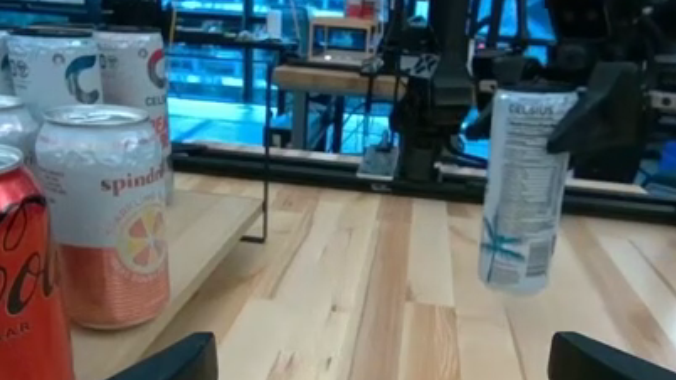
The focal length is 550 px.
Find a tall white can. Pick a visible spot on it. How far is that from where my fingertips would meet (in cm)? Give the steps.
Where the fingertips would meet: at (384, 357), depth ≈ 11.0 cm
Tall white can: at (525, 174), depth ≈ 38.1 cm
Forward = object depth - fingertip depth = 38.1 - 11.0 = 27.1 cm
Right of the fingertips ≈ 12.4 cm
Down from the fingertips ≈ -8.1 cm
Straight-line distance = sqrt(forward^2 + right^2 + down^2) = sqrt(27.1^2 + 12.4^2 + (-8.1)^2) = 30.9 cm
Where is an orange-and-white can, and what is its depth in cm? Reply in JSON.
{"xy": [100, 163], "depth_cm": 28.0}
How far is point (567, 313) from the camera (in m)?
0.485
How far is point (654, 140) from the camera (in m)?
0.387
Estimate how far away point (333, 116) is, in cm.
304.9
